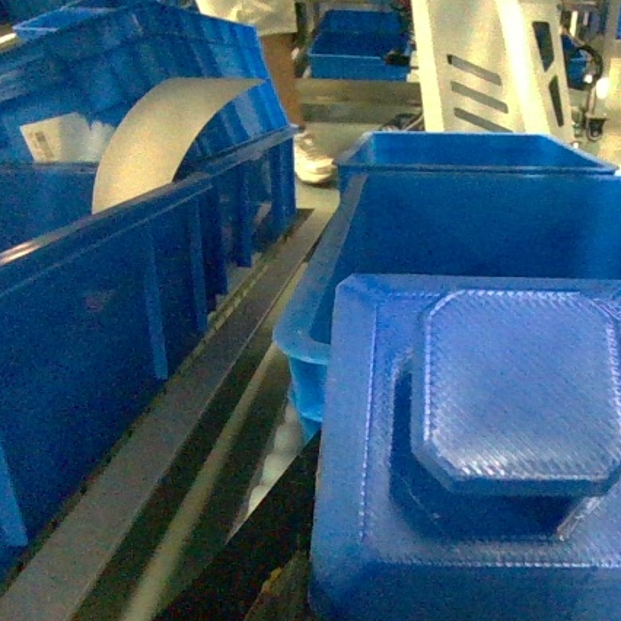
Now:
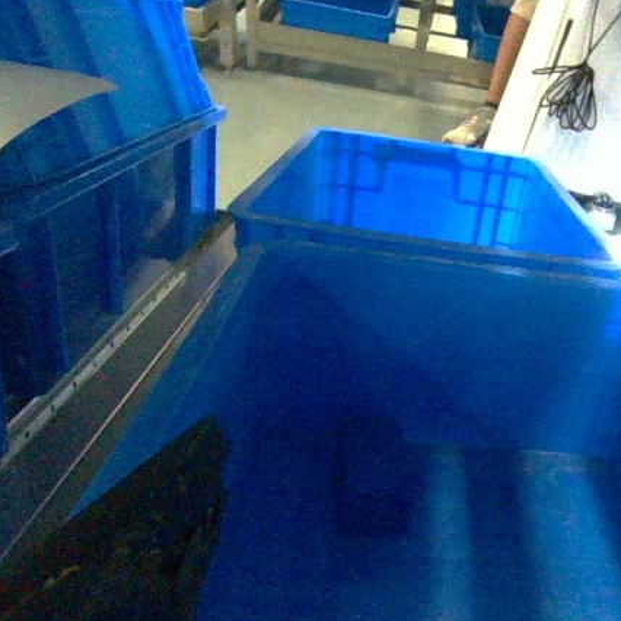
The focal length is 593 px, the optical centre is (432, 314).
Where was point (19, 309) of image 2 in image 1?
[206, 241]
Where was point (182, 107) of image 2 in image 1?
[273, 122]
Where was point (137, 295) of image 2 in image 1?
[258, 258]
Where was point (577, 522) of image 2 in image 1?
hidden
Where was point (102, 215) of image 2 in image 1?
[238, 189]
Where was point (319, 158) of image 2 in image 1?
[374, 154]
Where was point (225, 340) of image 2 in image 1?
[361, 209]
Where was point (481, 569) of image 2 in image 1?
hidden
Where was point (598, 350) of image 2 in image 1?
[603, 227]
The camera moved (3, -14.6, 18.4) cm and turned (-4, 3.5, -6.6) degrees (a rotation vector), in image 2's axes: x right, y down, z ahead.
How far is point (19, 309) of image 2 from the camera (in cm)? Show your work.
Same point in image 1: (206, 241)
Lens distortion: small
Corrected for the turn = (206, 241) rotated by (4, -3.5, 6.6) degrees = (173, 167)
Disparity in x = 173 - 19 = 154 px
Pixels from centre = 173 - 432 = -259 px
Depth = (focal length * move right - pixels from centre * move ahead) / disparity = (593 * 3 - (-259) * 18.4) / 154 = (1779 - (-4765.6)) / 154 = 6544.6 / 154 = 42.5 cm
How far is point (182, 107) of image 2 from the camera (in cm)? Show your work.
Same point in image 1: (273, 122)
Lens distortion: small
Corrected for the turn = (273, 122) rotated by (4, -3.5, 6.6) degrees = (255, 51)
Disparity in x = 255 - 182 = 73 px
Pixels from centre = 255 - 432 = -177 px
Depth = (focal length * move right - pixels from centre * move ahead) / disparity = (593 * 3 - (-177) * 18.4) / 73 = (1779 - (-3256.8)) / 73 = 5035.8 / 73 = 69.0 cm
